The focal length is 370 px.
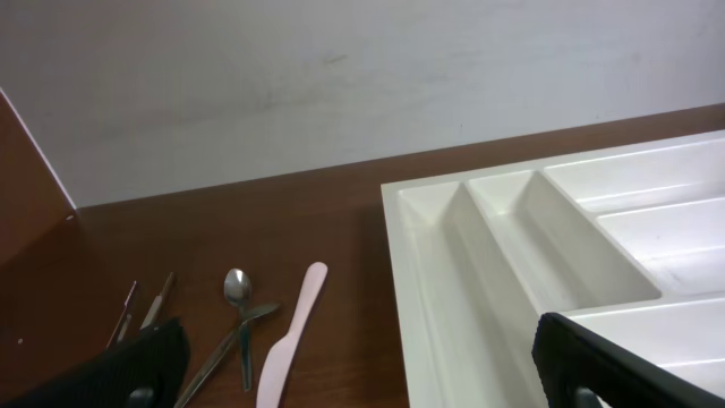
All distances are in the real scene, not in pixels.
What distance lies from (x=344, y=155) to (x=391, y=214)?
25.6cm

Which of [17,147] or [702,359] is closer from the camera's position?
[702,359]

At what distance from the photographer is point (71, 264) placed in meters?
0.491

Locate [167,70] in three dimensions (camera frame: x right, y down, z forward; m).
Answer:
(-0.300, -0.204, 0.554)

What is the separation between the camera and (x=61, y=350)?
35.3cm

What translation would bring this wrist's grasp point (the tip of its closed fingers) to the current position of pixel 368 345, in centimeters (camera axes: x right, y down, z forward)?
(0.4, 8.2, 20.8)

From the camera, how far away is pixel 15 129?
589 mm

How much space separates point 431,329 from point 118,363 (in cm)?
27.3

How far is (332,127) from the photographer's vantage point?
1.953 feet

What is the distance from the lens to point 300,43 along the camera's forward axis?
1.774 ft

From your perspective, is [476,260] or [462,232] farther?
[462,232]

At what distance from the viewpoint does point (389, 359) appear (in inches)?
11.32

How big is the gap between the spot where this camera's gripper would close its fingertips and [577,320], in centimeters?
19.8

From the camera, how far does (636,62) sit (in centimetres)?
55.9

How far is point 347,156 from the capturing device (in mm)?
617

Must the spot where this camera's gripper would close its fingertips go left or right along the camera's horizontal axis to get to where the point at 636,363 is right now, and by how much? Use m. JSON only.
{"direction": "right", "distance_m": 0.050}

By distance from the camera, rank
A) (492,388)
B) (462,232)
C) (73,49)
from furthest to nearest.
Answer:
(73,49)
(462,232)
(492,388)

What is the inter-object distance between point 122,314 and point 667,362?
0.478 m

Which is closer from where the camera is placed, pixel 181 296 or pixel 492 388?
pixel 492 388

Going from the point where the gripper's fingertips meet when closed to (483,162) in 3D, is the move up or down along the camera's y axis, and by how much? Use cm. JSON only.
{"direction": "up", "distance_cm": 9.7}

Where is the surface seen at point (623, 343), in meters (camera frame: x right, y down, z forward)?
(0.171, 0.092, 0.241)

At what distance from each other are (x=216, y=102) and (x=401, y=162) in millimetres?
306

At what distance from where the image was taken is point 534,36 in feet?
1.781

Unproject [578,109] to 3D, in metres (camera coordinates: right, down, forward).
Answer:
(0.346, -0.155, 0.591)

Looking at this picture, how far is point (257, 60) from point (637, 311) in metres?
0.541

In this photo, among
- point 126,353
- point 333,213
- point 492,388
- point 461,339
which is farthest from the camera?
point 333,213

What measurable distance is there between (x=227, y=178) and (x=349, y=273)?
1.150 feet
